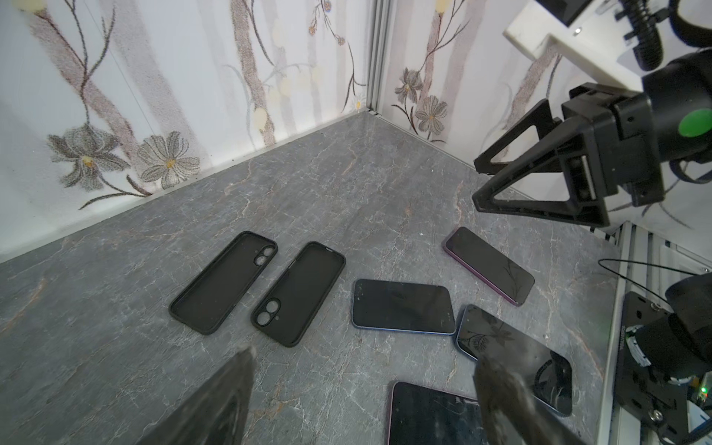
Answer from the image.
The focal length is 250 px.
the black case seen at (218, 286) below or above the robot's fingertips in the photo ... Above.
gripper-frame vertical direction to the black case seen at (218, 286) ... Down.
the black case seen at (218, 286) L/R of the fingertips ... Left.
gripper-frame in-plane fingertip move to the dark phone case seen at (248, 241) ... Left: 188 millimetres, then down: 129 millimetres.
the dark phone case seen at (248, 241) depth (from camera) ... 414 millimetres.
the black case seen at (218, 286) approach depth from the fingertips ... 221 millimetres.
